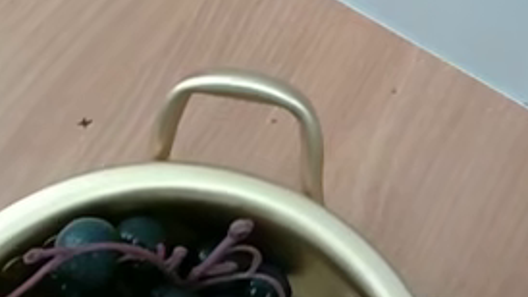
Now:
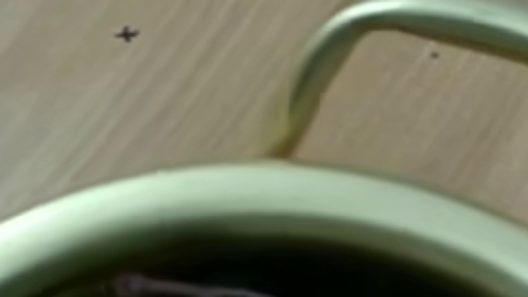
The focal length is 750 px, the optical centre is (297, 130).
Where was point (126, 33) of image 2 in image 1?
[84, 122]
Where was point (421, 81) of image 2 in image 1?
[266, 137]
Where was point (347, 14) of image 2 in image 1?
[177, 86]
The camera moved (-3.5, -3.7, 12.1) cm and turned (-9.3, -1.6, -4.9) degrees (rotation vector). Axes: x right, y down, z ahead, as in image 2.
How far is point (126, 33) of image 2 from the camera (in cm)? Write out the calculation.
Same point in image 1: (84, 122)
Lens distortion: small
Corrected for the turn = (84, 122) rotated by (9.3, 1.6, 4.9) degrees = (110, -18)
Parallax in y = -18 - 33 = -51 px
Pixels from centre = -18 - 130 = -148 px
Depth = (focal length · move down - pixels from centre · move ahead) / parallax = (750 · (-3.7) - (-148) · 12.1) / (-51) = (-2775 - (-1790.8)) / (-51) = -984.2 / (-51) = 19.3 cm
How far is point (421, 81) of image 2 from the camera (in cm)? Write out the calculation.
Same point in image 1: (266, 137)
Lens distortion: small
Corrected for the turn = (266, 137) rotated by (9.3, 1.6, 4.9) degrees = (291, 13)
Parallax in x = 291 - 421 = -130 px
Pixels from centre = 291 - 297 = -6 px
Depth = (focal length · move right - pixels from centre · move ahead) / parallax = (750 · (-3.5) - (-6) · 12.1) / (-130) = (-2625 - (-72.6)) / (-130) = -2552.4 / (-130) = 19.6 cm
